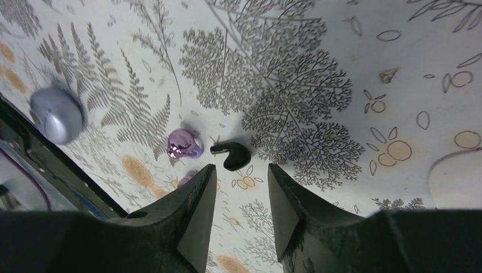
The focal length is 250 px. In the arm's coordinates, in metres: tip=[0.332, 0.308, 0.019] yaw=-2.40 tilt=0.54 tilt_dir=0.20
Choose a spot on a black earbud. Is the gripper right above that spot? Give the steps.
Black earbud: pixel (238, 159)
Going straight down, the gripper lands at: (251, 157)
Error right in the picture ≈ -0.007 m
Error up in the picture ≈ -0.002 m
Picture right, in the arm's axes = (cos(yaw), sin(yaw)) = (cos(-2.40), sin(-2.40)) = (-0.737, -0.675)
Picture up, in the arm's axes = (-sin(yaw), cos(yaw)) = (0.675, -0.737)
Move = error right · picture right + error up · picture up = -0.007 · (-0.737, -0.675) + (-0.002) · (0.675, -0.737) = (0.004, 0.006) m
New position = tip + move = (0.332, 0.308) + (0.004, 0.006) = (0.336, 0.314) m
Distance to move = √(0.004² + 0.006²) = 0.007 m
Lined up (within 0.02 m)? 0.007 < 0.02, so yes
